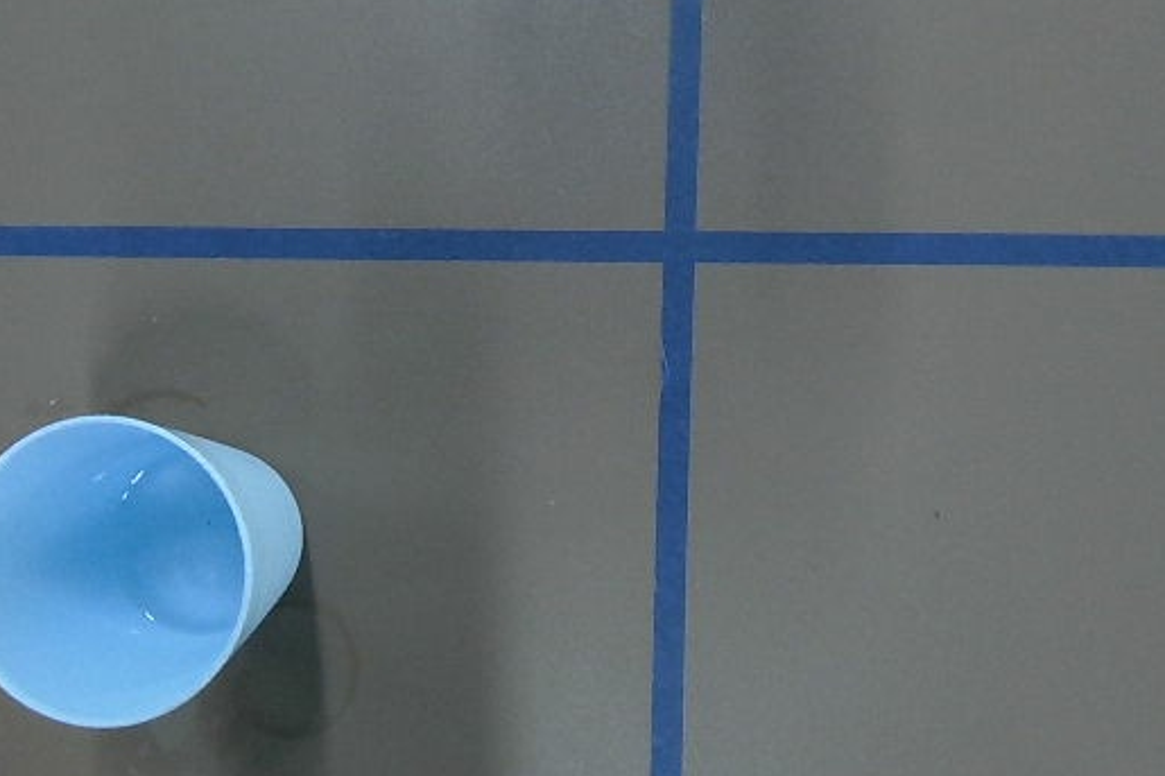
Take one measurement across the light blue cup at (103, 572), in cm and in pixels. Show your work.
True span ≈ 7.9 cm
Edge pixels: (11, 695), (203, 440)
Span in the image = √((203 - 11)² + (695 - 440)²) = 319 px
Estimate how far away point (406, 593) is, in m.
0.34
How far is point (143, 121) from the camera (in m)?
0.34
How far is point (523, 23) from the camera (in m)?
0.33
